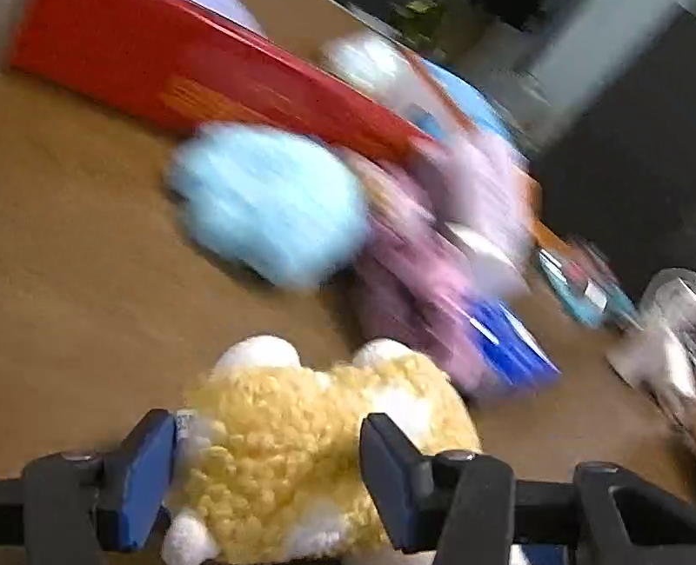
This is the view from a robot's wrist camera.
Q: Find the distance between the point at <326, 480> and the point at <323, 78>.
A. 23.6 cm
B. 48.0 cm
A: A
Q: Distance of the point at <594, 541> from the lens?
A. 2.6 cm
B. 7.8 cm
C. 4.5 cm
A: B
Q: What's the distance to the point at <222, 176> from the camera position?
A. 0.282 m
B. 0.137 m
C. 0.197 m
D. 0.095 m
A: A
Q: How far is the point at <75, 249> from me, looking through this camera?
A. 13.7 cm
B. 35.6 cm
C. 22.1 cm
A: C
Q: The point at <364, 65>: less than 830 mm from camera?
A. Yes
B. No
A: A
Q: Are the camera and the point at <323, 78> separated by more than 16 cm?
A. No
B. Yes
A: B
